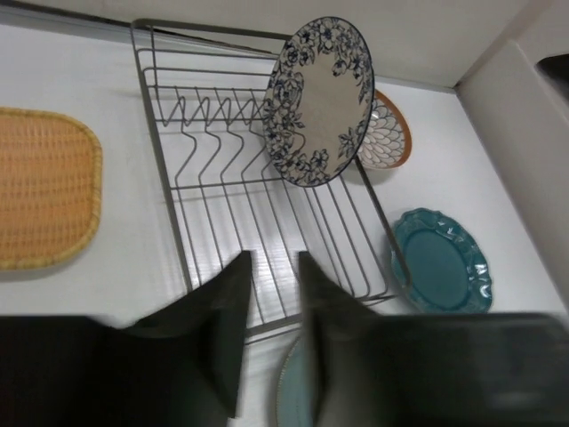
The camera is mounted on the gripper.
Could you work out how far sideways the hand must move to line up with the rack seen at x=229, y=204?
Left: 7.2 cm
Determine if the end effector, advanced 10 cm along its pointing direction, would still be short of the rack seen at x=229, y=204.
Yes
